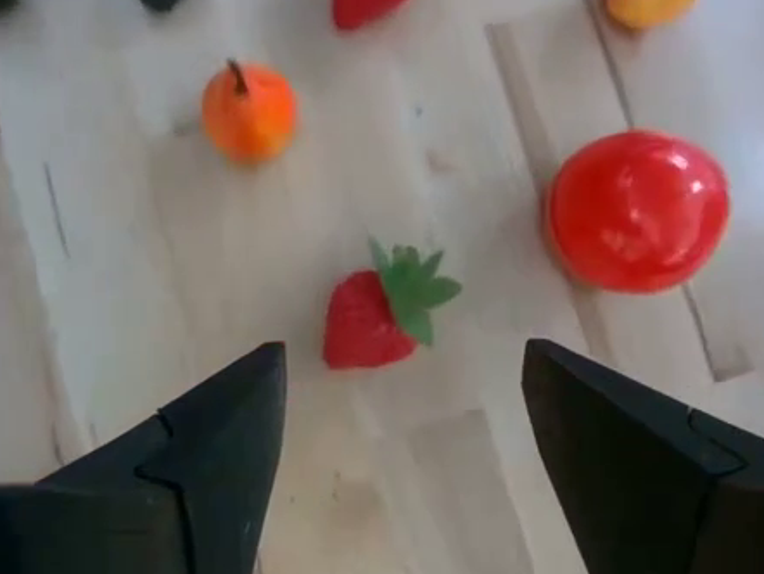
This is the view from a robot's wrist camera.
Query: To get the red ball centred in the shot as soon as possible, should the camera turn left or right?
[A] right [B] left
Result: [A] right
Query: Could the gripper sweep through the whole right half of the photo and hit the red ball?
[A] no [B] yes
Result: [B] yes
